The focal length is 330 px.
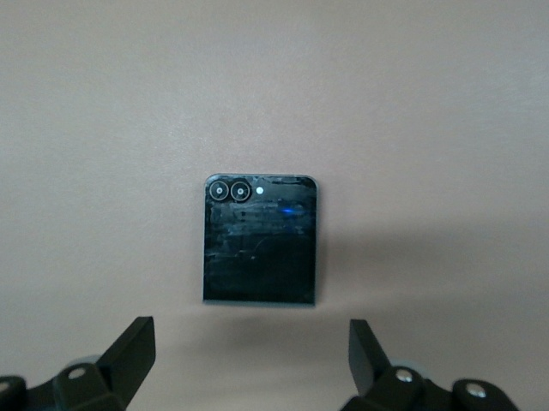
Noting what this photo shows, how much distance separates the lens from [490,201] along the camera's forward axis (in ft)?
0.693

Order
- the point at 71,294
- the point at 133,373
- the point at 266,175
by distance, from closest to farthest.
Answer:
the point at 133,373
the point at 266,175
the point at 71,294

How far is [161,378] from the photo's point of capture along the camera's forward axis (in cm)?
22.6

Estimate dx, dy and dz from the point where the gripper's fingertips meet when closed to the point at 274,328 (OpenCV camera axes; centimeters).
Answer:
(1.0, 2.1, 5.7)

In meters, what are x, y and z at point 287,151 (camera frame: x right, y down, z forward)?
(0.007, -0.036, 0.217)

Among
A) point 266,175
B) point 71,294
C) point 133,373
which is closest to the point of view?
point 133,373

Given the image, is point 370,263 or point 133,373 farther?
point 370,263

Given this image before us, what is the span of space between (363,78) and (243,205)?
0.371ft

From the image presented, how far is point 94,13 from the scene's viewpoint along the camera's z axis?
223 millimetres

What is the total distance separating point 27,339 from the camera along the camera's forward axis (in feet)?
0.758

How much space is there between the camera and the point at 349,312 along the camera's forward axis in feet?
0.714

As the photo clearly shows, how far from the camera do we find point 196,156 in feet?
0.724

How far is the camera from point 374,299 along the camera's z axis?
217 millimetres

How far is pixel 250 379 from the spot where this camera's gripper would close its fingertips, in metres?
0.082

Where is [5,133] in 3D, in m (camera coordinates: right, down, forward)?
(-0.189, -0.051, 0.229)

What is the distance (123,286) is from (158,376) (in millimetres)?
66

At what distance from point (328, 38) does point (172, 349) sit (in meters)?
0.232

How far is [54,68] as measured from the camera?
0.226 meters

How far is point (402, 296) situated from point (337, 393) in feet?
0.256

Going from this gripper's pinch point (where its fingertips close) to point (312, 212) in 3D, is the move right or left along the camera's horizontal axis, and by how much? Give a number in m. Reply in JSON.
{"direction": "right", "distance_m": 0.033}

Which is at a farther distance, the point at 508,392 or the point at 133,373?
the point at 508,392

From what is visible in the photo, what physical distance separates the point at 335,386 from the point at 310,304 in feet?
0.205

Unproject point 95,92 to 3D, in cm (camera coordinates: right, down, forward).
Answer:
(-12.3, -7.8, 22.4)

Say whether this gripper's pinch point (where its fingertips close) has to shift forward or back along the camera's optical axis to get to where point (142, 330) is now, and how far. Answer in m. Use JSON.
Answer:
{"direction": "back", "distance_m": 0.027}

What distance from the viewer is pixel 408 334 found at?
0.216 m

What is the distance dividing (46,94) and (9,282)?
134 mm

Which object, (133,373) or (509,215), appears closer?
(133,373)
